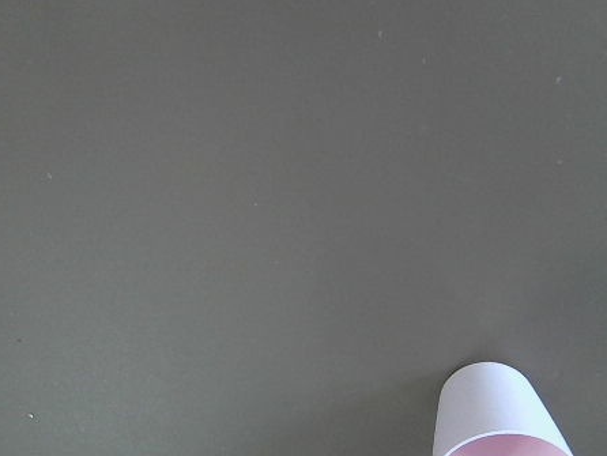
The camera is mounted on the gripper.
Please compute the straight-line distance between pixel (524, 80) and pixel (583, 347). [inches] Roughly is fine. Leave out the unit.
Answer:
6
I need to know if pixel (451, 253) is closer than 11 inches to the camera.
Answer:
No
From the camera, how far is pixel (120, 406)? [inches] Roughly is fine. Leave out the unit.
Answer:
17
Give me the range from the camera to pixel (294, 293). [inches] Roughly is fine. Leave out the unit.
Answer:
15
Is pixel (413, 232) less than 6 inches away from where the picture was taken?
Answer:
No
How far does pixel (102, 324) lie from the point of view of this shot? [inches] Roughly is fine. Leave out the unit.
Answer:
16
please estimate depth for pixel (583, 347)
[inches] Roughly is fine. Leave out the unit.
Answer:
15
